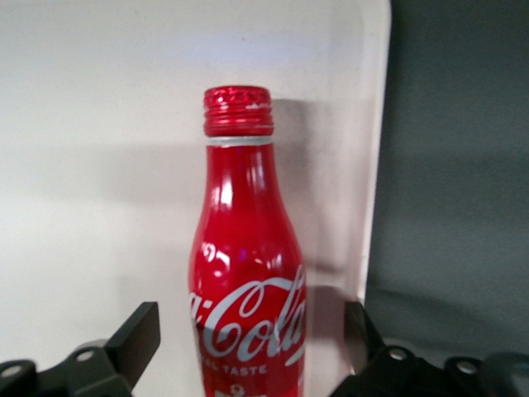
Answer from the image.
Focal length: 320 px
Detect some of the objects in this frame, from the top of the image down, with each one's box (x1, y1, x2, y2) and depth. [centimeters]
white plastic tray: [0, 0, 389, 397], 19.4 cm
red coca-cola bottle: [188, 86, 306, 397], 12.9 cm

